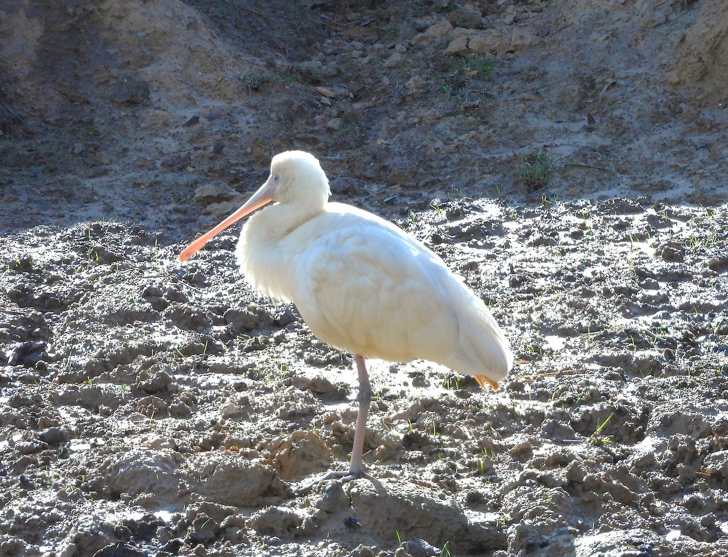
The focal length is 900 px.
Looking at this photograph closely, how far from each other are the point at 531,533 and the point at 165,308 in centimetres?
372

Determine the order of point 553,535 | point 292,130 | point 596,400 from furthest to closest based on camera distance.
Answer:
point 292,130 → point 596,400 → point 553,535

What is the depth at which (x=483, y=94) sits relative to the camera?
10.5m

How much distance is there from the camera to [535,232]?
8.40 metres

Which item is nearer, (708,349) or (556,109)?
(708,349)

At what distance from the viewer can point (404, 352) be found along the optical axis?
17.5 ft

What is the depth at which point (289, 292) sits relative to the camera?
217 inches

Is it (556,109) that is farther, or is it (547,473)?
(556,109)

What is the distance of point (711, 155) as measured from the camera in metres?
9.28

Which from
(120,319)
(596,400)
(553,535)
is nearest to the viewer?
(553,535)

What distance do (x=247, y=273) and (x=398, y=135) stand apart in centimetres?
480

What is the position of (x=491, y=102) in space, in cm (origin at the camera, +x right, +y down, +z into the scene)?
(148, -204, 1042)

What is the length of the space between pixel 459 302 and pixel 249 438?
5.04 ft

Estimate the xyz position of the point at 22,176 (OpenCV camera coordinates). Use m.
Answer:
(-3.58, -1.07, 9.41)

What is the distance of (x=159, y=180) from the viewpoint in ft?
31.0

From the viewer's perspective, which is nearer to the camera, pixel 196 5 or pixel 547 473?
pixel 547 473

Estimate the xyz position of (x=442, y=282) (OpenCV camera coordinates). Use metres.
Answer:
(0.47, 0.03, 5.32)

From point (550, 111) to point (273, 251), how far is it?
5629 mm

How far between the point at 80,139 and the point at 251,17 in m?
3.29

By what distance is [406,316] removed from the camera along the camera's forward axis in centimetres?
520

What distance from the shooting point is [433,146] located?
9906 mm

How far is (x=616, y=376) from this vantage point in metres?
6.12

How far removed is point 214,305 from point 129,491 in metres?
2.57
